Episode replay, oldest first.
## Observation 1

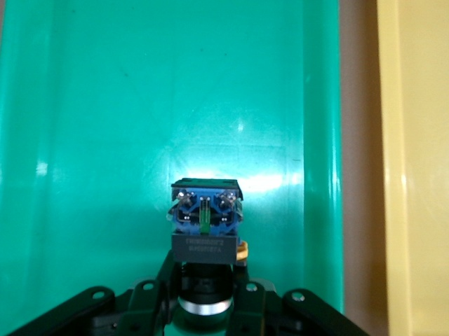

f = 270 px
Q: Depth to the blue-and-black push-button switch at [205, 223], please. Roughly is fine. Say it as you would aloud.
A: Thirteen centimetres.
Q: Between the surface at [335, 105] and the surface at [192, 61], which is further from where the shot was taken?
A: The surface at [192, 61].
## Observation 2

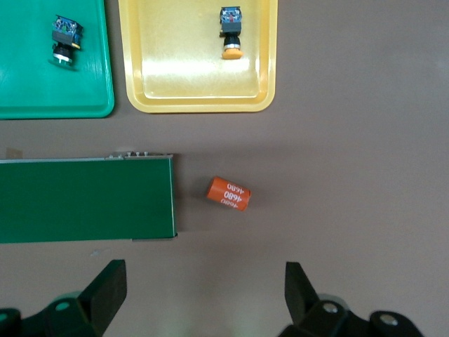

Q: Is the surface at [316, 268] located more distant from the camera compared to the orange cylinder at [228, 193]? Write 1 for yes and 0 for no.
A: 1
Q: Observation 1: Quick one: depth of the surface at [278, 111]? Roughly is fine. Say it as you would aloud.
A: Twenty-two centimetres.
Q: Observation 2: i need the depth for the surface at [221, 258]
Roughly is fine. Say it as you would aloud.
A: Sixty centimetres.
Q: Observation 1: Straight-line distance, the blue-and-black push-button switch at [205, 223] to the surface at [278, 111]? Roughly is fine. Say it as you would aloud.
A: Thirteen centimetres.
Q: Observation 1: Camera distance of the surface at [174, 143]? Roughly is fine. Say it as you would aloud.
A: Twenty-one centimetres.
